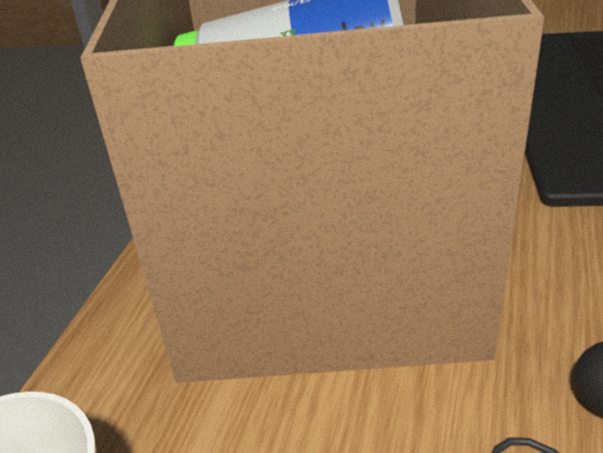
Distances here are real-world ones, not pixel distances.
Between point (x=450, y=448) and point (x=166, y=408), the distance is 6.7 inches.
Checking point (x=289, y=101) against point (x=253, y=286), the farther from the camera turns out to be point (x=253, y=286).
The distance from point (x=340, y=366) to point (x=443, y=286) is 3.4 inches.
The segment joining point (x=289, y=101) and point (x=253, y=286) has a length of 4.6 inches.
